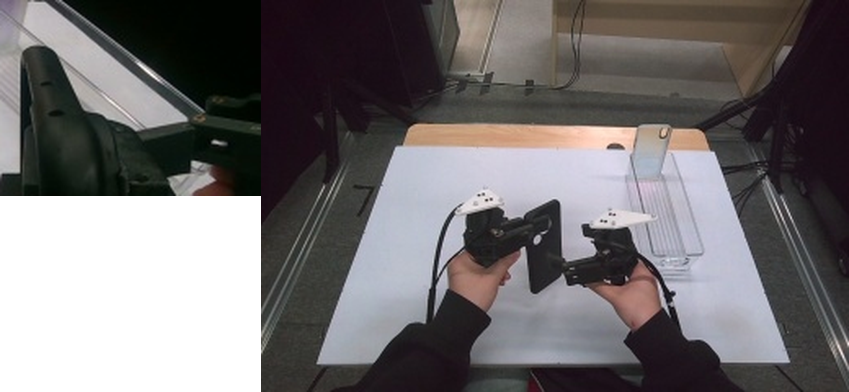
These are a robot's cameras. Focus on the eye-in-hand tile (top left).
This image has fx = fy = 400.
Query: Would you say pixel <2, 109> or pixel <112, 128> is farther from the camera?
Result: pixel <2, 109>
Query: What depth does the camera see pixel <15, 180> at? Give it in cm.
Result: The depth is 9.7 centimetres.
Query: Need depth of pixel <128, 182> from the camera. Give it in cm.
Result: The camera is 8.1 centimetres from pixel <128, 182>.
